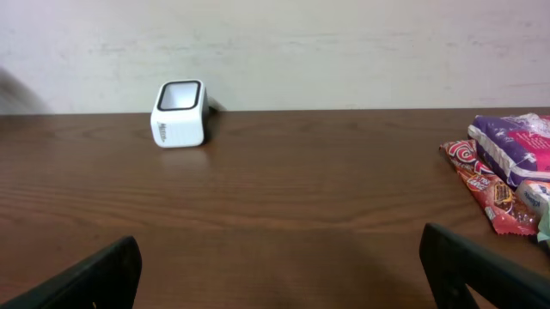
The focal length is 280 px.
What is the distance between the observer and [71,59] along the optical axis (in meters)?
0.60

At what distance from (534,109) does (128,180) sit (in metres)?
0.77

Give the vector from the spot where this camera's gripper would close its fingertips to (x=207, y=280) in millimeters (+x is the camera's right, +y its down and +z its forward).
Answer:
(-63, 88, 174)

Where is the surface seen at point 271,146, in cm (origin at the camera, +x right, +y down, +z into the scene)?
(-0.1, -1.2, 48.4)

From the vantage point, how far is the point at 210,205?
36.2 centimetres

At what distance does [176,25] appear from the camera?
54.3cm

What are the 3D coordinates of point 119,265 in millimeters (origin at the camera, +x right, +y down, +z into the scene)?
(-47, 34, 85)

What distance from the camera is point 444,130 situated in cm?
50.4

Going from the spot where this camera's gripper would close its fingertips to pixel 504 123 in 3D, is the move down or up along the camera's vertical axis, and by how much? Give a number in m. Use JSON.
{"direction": "up", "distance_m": 0.077}

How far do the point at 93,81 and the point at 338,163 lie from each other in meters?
0.56

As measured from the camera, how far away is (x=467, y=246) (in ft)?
0.24

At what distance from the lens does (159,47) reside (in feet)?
1.86

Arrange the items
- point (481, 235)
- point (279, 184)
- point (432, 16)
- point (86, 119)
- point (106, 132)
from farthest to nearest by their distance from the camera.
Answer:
point (86, 119) > point (106, 132) > point (432, 16) > point (279, 184) > point (481, 235)

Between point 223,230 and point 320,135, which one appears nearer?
point 223,230

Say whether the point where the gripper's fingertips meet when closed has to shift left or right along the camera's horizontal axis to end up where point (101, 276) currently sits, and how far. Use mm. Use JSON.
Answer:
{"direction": "left", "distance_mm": 47}

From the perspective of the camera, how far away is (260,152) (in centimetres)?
46.9

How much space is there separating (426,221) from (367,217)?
0.07 metres

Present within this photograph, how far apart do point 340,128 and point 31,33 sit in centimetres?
66.6

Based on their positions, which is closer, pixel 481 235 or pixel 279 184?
pixel 481 235

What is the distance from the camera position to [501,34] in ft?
1.65

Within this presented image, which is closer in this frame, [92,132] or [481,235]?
[481,235]

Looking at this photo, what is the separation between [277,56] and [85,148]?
1.324 ft

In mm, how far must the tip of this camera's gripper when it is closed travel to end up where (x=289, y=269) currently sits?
198

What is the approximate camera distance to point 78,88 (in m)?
0.63

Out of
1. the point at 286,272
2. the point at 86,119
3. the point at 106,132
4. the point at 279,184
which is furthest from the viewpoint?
the point at 86,119

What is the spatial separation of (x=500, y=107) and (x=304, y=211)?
51.4cm

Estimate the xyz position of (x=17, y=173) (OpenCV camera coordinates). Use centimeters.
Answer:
(-41.6, 3.4, 45.1)
